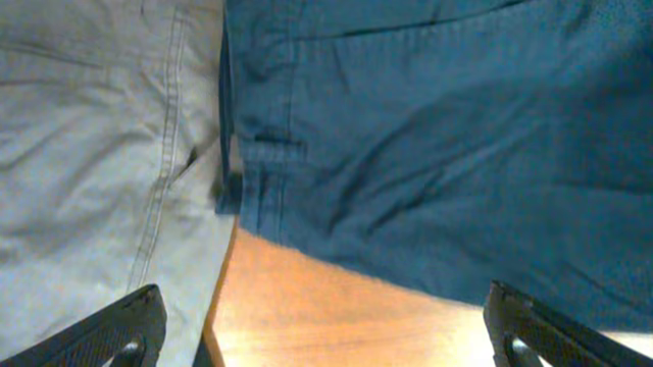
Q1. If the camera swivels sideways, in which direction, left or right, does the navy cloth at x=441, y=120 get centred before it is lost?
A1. right

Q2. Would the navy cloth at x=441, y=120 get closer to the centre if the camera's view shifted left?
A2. no

